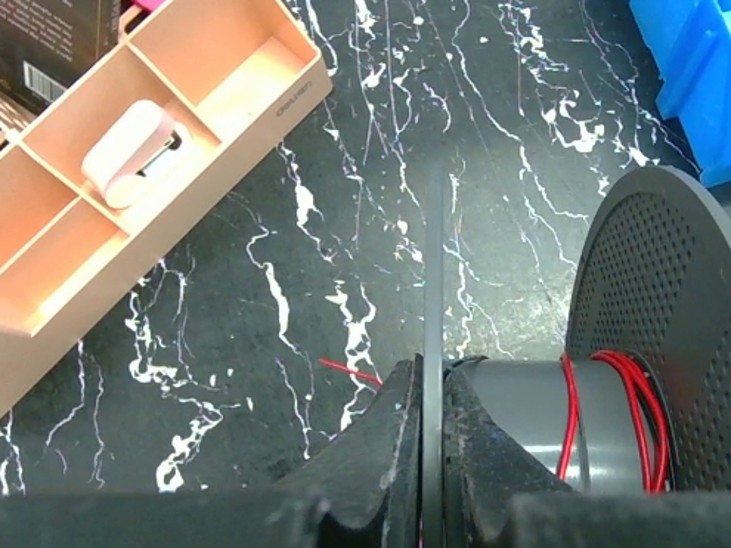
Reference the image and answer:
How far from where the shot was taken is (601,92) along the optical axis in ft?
1.38

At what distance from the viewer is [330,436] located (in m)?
0.39

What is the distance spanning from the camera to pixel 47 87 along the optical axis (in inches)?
16.76

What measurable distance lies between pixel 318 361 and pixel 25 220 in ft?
0.63

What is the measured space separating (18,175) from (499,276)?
286 millimetres

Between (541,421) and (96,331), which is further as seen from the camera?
(96,331)

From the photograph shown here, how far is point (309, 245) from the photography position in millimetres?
427

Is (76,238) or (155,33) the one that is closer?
(155,33)

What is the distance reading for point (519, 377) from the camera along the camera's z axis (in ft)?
0.59

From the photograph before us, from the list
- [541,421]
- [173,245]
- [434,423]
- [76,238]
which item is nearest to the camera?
[434,423]

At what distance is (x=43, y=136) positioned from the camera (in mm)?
379

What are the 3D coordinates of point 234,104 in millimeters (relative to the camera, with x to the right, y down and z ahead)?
(-88, -116, 456)

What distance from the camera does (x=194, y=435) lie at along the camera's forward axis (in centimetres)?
40.8

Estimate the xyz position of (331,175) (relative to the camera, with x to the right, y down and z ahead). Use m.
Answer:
(-0.021, -0.066, 0.437)

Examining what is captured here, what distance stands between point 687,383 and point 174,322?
1.138ft

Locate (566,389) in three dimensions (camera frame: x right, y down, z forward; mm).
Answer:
(56, 32, 173)

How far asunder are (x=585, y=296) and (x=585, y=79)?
10.47 inches

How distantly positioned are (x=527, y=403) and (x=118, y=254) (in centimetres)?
30.7

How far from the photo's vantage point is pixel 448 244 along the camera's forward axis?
41.1 centimetres

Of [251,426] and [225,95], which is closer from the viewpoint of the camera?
[251,426]

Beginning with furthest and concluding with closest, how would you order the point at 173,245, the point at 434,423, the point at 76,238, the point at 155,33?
the point at 173,245, the point at 76,238, the point at 155,33, the point at 434,423

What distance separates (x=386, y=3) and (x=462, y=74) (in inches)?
3.16

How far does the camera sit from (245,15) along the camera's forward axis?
1.411 ft
